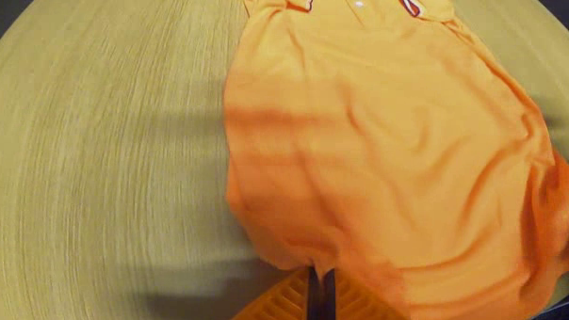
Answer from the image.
[INFO] the surface at 300,202 depth estimate: 7 inches.
[INFO] the counter at 75,162/the surface at 107,76 farther from lens: The surface at 107,76.
[INFO] the shirt at 378,135 z distance from camera: 9 inches.
[INFO] deeper object, the surface at 516,185 vs the surface at 232,304: The surface at 516,185.
[INFO] the surface at 88,158 depth from viewpoint: 8 inches.
[INFO] Euclidean distance the counter at 75,162 to the surface at 232,304: 6 inches.
[INFO] further back: the surface at 391,224 or the surface at 512,104: The surface at 512,104.
[INFO] 3D distance between the shirt at 378,135 and the surface at 391,224: 3 inches.
